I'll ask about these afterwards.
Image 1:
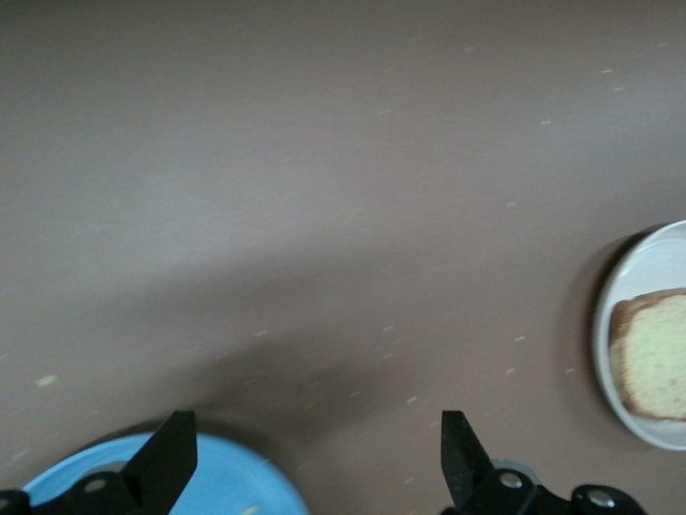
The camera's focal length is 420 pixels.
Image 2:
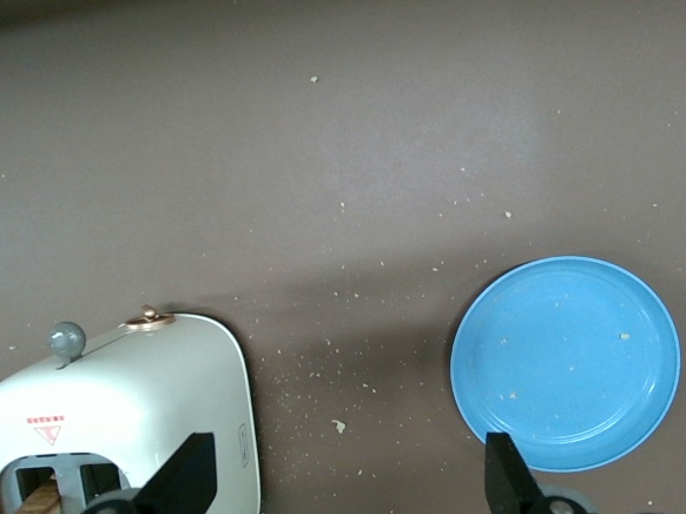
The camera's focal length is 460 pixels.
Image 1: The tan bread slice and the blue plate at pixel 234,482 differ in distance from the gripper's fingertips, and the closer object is the blue plate.
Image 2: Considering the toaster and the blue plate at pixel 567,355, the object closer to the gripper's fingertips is the toaster.
